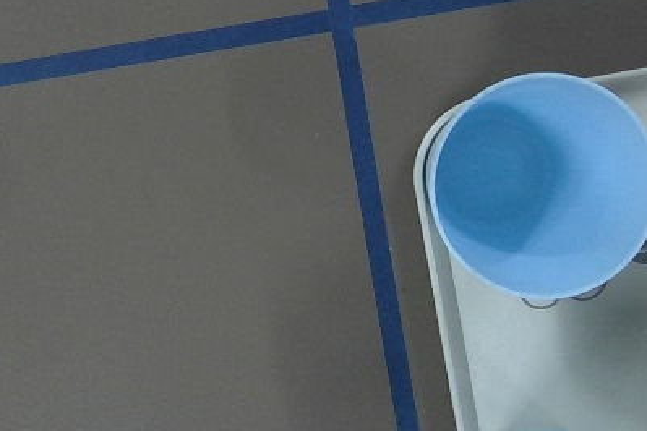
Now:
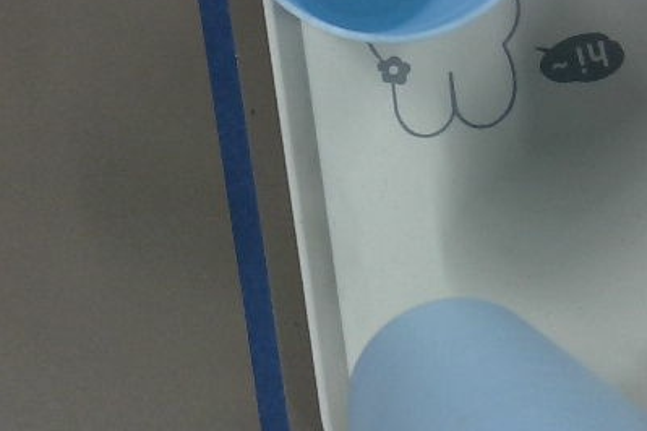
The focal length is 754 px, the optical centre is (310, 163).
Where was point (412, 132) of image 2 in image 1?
[531, 305]
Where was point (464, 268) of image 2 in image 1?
[573, 407]
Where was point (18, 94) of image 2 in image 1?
[228, 286]
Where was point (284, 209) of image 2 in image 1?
[432, 366]
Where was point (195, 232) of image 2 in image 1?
[365, 386]
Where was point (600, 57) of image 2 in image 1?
out of view
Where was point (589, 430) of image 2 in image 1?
out of view
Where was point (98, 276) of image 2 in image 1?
[291, 421]
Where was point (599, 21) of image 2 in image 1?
out of view
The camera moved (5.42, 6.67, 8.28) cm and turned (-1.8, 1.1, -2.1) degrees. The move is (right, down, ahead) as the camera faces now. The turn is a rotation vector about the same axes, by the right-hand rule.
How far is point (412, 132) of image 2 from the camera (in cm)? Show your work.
Match in image 1: (531, 305)
Lens distortion: small
Without the rotation = (531, 305) rotated by (1.8, -1.1, 2.1) degrees = (509, 288)
Parallax in y = 288 - 132 = 156 px
Pixels from centre = 288 - 163 = 125 px
Depth = (focal length · move down - pixels from centre · move ahead) / parallax = (754 · 6.67 - 125 · 8.28) / 156 = (5029.18 - 1035) / 156 = 3994.18 / 156 = 25.6 cm
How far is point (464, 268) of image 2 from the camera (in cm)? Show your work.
Match in image 1: (573, 407)
Lens distortion: small
Without the rotation = (573, 407) rotated by (1.8, -1.1, 2.1) degrees = (546, 389)
Parallax in y = 389 - 268 = 121 px
Pixels from centre = 389 - 163 = 226 px
Depth = (focal length · move down - pixels from centre · move ahead) / parallax = (754 · 6.67 - 226 · 8.28) / 121 = (5029.18 - 1871.28) / 121 = 3157.9 / 121 = 26.1 cm
